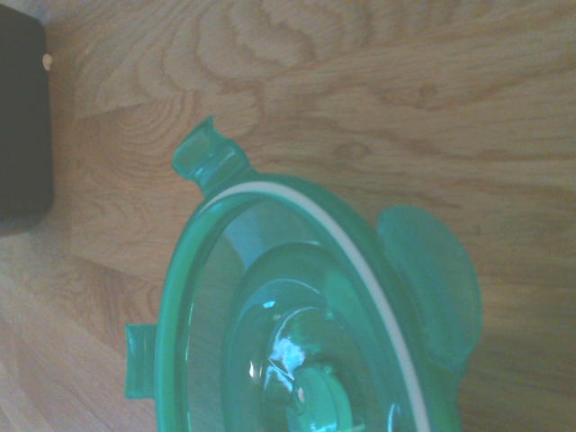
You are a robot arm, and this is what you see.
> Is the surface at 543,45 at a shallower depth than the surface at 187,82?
yes
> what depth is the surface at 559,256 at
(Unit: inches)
The depth is 5.0 inches.
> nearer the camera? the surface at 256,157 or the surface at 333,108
The surface at 333,108 is in front.
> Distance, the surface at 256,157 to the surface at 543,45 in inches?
I get 4.6 inches.
